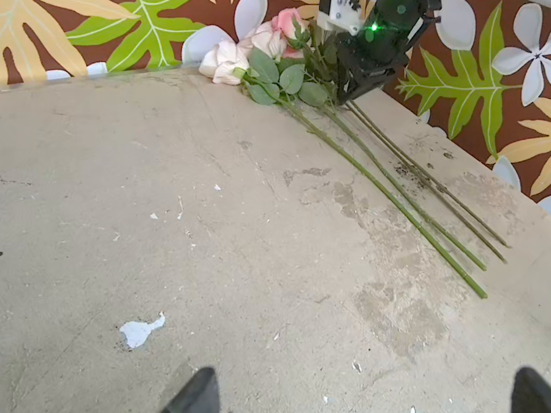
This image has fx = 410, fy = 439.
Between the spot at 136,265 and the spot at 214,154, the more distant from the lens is the spot at 214,154.
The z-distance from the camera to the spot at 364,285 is 41 centimeters.
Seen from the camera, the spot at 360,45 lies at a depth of 50 centimeters.
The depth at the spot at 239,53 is 60 centimeters.
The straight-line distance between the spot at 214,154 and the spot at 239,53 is 18 centimeters.
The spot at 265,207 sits 46 centimeters from the camera.
